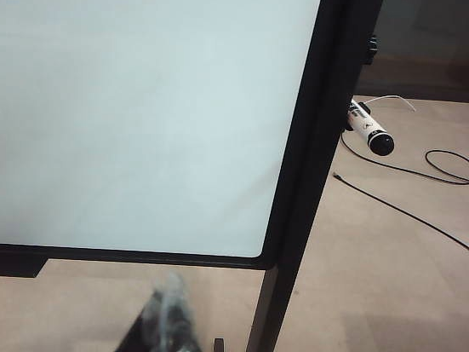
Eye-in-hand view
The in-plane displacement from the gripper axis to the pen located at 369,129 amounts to 12.1 centimeters right and 4.8 centimeters down.
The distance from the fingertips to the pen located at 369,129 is 21.8 centimeters.
